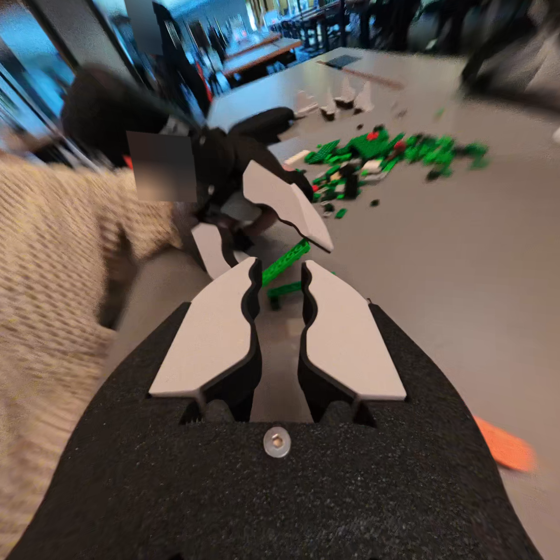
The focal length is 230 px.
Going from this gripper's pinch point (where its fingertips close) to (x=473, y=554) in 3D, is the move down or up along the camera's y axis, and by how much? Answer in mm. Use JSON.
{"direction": "down", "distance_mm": 53}

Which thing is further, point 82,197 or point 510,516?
point 82,197

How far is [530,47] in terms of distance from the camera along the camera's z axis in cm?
33.8

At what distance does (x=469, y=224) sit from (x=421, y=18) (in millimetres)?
4558

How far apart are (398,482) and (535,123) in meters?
0.460

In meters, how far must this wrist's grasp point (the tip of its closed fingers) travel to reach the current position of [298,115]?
0.690

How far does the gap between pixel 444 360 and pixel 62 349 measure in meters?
0.337

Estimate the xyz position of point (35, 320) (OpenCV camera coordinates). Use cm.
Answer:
(-22.9, 3.8, 22.0)

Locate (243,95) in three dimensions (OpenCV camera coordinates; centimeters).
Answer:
(-18.0, -90.6, 115.4)

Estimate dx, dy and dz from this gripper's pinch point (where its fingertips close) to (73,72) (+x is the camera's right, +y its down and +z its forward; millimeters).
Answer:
(-409, -402, 322)

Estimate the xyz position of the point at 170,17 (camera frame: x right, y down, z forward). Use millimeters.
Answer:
(-1311, -3146, 2820)

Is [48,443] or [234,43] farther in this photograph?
[234,43]

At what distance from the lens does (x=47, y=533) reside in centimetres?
4.1

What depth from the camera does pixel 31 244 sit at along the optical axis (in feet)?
0.789

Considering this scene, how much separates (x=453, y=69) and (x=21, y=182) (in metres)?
0.884

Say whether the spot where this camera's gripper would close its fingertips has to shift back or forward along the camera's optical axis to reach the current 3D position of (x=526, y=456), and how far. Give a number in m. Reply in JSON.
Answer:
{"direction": "back", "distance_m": 0.026}

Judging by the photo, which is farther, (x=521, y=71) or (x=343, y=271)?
(x=521, y=71)

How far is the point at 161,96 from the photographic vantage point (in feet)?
7.869

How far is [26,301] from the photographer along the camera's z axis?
0.219 metres

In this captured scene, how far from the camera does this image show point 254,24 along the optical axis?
177.21 inches

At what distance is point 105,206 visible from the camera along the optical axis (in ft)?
1.100

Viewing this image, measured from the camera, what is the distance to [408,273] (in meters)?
0.210

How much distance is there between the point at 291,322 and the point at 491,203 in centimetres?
23.2

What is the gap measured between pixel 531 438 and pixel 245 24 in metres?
6.620

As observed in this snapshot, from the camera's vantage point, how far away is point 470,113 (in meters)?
0.360

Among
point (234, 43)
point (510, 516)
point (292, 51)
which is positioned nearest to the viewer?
point (510, 516)

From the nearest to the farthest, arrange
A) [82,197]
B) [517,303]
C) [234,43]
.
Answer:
1. [517,303]
2. [82,197]
3. [234,43]
